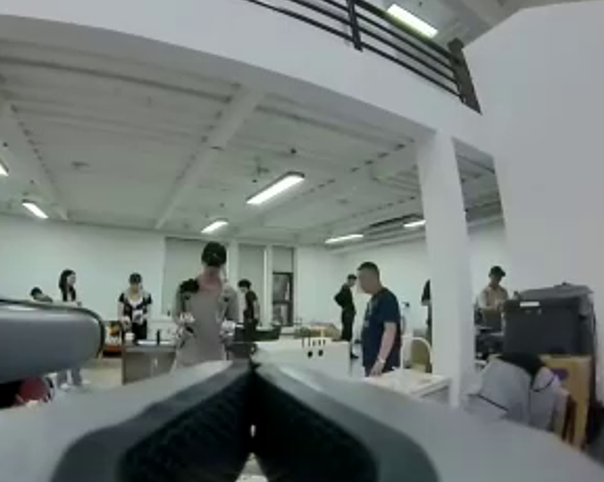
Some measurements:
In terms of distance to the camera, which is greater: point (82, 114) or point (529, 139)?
point (529, 139)
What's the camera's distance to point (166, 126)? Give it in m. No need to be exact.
2.5 m
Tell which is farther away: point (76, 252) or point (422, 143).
point (76, 252)
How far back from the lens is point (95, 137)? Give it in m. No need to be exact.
2.6 m
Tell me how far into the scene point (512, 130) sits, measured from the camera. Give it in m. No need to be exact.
2.7 m
